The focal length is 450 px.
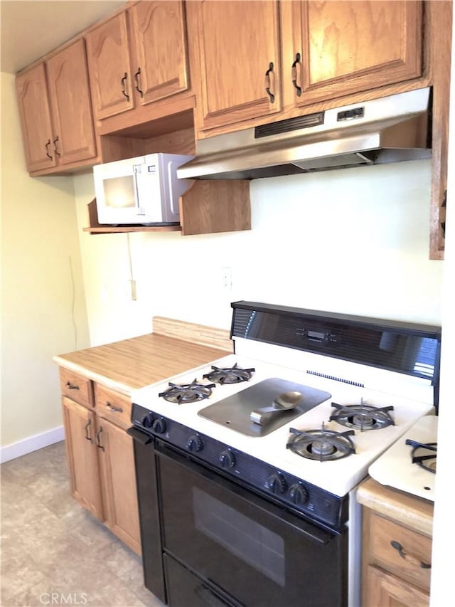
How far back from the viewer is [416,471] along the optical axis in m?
1.07

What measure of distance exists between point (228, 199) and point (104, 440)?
3.98ft

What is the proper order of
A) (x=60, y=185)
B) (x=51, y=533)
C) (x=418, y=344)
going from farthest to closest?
(x=60, y=185)
(x=51, y=533)
(x=418, y=344)

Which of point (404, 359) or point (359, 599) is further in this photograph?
point (404, 359)

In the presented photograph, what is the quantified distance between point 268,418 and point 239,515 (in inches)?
11.5

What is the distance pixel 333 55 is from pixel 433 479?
116 centimetres

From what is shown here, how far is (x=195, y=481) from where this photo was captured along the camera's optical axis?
4.82 ft

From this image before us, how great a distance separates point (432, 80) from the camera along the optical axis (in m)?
1.13

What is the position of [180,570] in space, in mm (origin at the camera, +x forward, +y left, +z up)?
(1636, 169, -966)

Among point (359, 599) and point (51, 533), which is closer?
point (359, 599)

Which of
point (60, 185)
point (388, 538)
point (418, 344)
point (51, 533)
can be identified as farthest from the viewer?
point (60, 185)

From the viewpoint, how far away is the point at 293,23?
4.49ft

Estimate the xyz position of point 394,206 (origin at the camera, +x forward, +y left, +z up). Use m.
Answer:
(1.52, -0.57, 0.33)

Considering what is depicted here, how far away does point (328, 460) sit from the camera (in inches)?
45.4

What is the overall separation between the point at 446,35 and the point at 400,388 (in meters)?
1.00

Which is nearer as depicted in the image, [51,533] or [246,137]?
[246,137]

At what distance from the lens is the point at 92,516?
2.44 metres

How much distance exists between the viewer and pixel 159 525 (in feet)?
5.53

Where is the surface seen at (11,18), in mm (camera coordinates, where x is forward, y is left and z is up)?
(2088, 998, 1316)

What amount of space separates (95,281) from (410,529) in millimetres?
2641

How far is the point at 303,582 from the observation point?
120 cm

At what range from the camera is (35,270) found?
3.09 metres

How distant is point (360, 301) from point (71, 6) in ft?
5.85
